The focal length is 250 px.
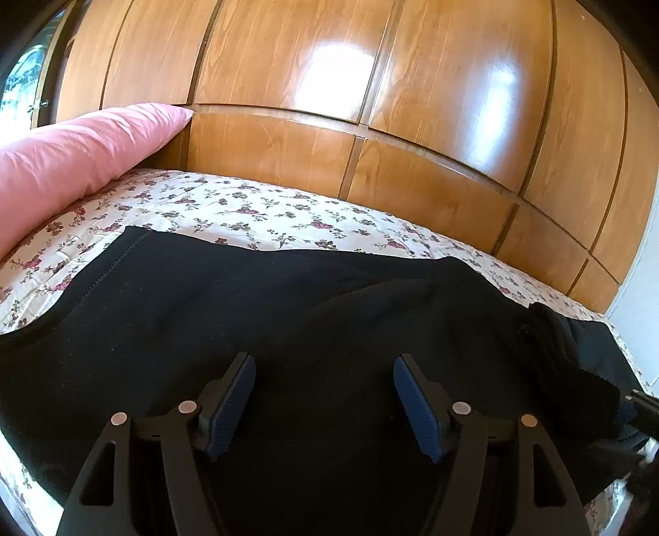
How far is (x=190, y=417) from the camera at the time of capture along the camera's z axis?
2.49 inches

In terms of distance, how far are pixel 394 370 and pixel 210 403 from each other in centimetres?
8.2

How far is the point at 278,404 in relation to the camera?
10.1 cm

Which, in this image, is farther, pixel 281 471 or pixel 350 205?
pixel 350 205

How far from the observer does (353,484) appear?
7.7 cm

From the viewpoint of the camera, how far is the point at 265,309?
0.461 ft

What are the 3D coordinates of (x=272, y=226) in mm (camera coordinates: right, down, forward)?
(-61, -71, 285)

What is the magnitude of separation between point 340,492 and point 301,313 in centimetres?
9.5

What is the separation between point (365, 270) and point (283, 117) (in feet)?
1.337

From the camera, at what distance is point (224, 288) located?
14.8cm

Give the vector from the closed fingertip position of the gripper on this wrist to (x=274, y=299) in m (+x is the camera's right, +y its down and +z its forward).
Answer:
(-0.029, -0.028, 0.018)

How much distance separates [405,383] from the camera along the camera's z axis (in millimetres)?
97

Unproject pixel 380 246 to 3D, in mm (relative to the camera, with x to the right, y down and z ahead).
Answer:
(68, -49, 297)

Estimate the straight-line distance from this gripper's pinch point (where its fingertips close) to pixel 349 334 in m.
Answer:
0.017

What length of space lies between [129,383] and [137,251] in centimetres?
10.3

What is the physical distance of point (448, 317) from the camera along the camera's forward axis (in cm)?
16.1

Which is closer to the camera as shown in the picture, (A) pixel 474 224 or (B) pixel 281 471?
(B) pixel 281 471

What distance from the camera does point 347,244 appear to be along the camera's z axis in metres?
0.284

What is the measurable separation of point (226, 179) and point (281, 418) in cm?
44.7

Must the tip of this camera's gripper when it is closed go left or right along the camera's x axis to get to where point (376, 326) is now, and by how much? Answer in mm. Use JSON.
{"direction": "right", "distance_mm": 30}

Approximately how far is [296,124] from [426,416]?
51.0 cm

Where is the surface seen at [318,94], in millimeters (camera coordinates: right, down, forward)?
(-10, -369, 383)

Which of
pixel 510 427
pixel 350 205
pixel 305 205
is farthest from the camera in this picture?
pixel 350 205

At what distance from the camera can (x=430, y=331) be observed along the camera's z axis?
0.148 meters

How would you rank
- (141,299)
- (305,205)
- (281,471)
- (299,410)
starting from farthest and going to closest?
(305,205) → (141,299) → (299,410) → (281,471)

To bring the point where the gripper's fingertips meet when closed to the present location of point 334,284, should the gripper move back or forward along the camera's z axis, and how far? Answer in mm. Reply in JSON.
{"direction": "forward", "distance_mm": 38}

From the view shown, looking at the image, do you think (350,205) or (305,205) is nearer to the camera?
(305,205)
